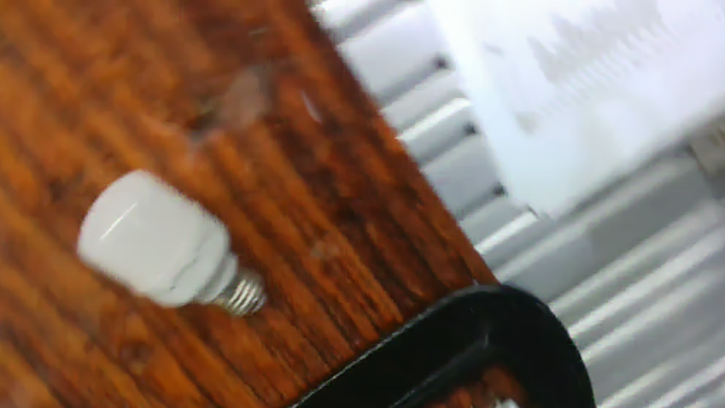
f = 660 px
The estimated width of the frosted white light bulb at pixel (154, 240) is 2 inches.
